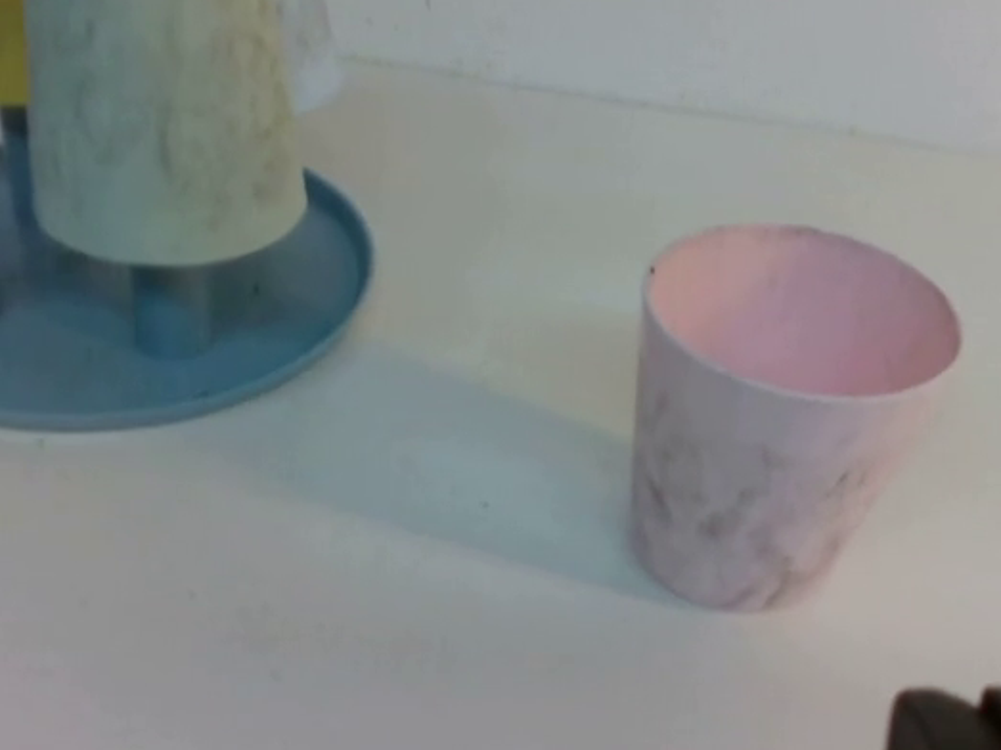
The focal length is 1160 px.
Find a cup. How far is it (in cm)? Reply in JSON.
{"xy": [800, 351], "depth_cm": 32.8}
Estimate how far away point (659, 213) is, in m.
0.474
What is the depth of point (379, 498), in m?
0.339
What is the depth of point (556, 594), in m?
0.317
